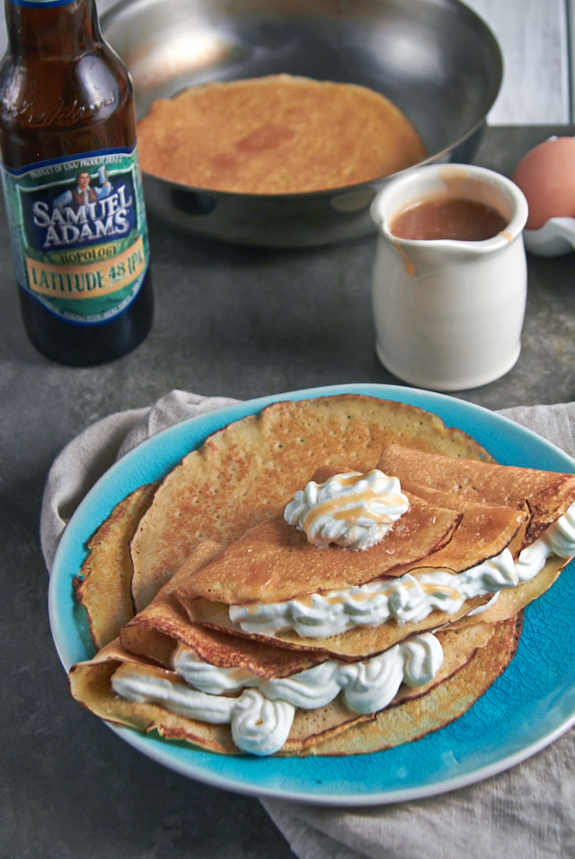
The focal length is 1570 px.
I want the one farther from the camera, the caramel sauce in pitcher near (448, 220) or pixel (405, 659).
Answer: The caramel sauce in pitcher near (448, 220).
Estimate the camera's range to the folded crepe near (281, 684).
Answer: 20.1 inches.
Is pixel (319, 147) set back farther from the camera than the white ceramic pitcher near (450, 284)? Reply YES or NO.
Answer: YES.
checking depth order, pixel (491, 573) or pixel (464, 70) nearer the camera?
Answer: Pixel (491, 573).
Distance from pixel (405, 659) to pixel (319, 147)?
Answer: 14.6 inches.
